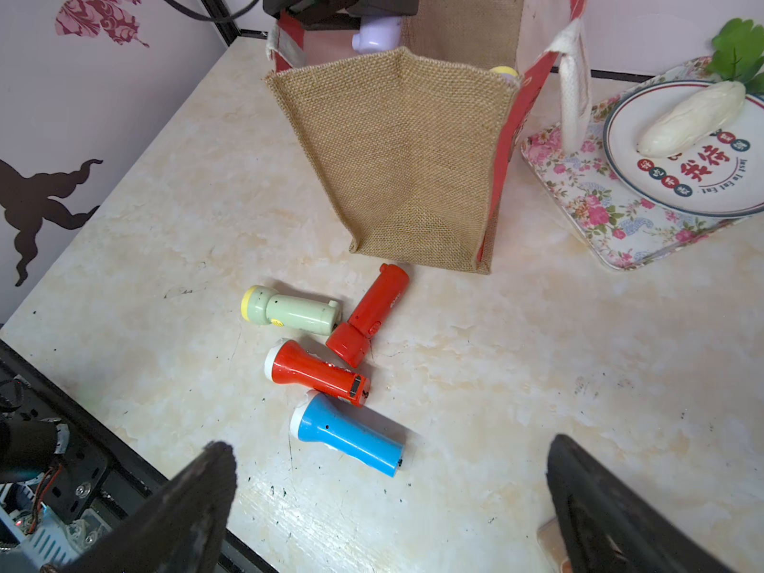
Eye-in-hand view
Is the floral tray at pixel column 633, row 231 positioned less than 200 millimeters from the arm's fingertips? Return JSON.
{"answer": false}
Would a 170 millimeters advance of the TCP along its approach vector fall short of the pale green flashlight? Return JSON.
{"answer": true}
